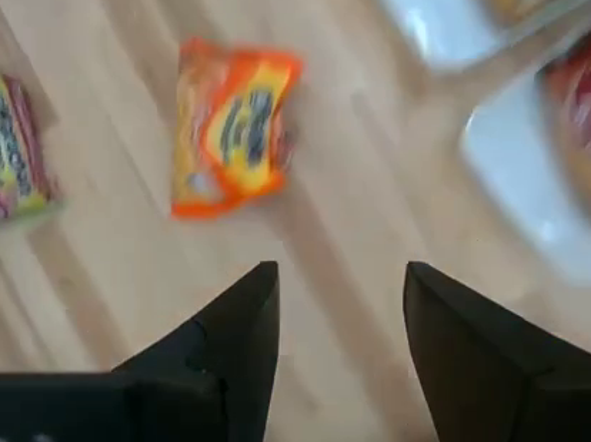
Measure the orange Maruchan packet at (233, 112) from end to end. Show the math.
Physical size ≈ 13.5 cm
Opposite edges: (219, 214), (243, 49)
Size in the image = √((243 - 219)² + (214 - 49)²) = 167 px
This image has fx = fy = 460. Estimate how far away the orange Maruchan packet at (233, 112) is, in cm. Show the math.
Distance from the camera = focal length × physical size / size in the image = 460 × 13.5 / 167 = 37.2 cm
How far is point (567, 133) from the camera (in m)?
0.339
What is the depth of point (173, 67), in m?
0.410
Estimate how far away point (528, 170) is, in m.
0.374
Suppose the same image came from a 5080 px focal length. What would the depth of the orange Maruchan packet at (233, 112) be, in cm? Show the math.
Distance from the camera = focal length × physical size / size in the image = 5080 × 13.5 / 167 = 410.7 cm
